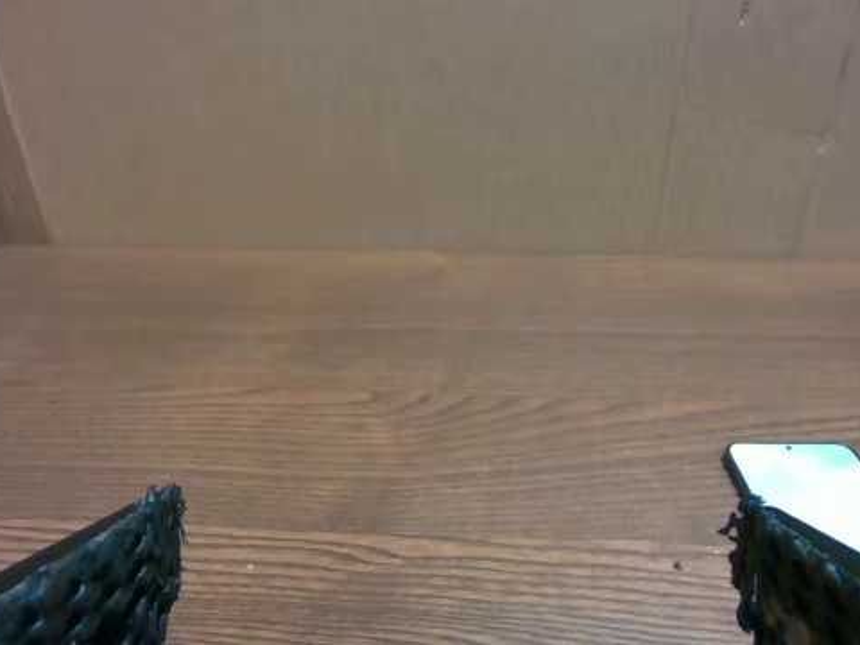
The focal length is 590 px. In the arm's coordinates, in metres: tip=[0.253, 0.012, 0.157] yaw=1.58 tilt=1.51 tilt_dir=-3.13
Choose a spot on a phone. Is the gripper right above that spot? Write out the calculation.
Phone: pixel (810, 481)
Spot straight below the gripper: below the picture
Error right in the picture ≈ 0.194 m
Error up in the picture ≈ 0.171 m
Picture right, in the arm's axes = (cos(yaw), sin(yaw)) = (cos(1.58), sin(1.58)) = (-0.009, 1.000)
Picture up, in the arm's axes = (-sin(yaw), cos(yaw)) = (-1.000, -0.009)
Move = error right × picture right + error up × picture up = 0.194 × (-0.009, 1.000) + 0.171 × (-1.000, -0.009) = (-0.173, 0.192) m
Target = tip + move = (0.253, 0.012) + (-0.173, 0.192) = (0.080, 0.204) m
Length of the move = √((-0.173)² + 0.192²) = 0.258 m
Lined up (within 0.02 m)? 0.258 ≥ 0.02, so no
